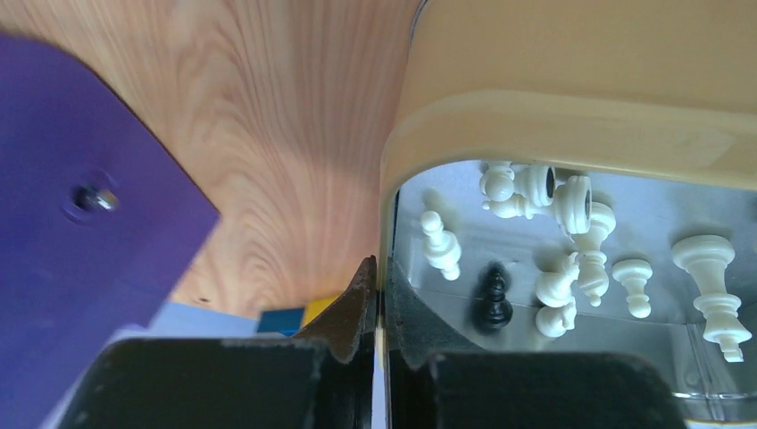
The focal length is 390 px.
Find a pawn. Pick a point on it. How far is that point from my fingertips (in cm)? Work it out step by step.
Where the fingertips would meet: pixel (381, 264), depth ~ 14.9 cm
Pawn: pixel (632, 270), depth ~ 16.7 cm
Ahead = object depth - fingertip depth = 16.7 - 14.9 = 1.8 cm
Right of the fingertips ~ 10.9 cm
Down from the fingertips ~ 0.5 cm
Straight-line distance = sqrt(ahead**2 + right**2 + down**2) = sqrt(1.8**2 + 10.9**2 + 0.5**2) = 11.1 cm
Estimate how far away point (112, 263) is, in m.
0.143
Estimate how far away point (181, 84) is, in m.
0.131
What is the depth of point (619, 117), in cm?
7.2
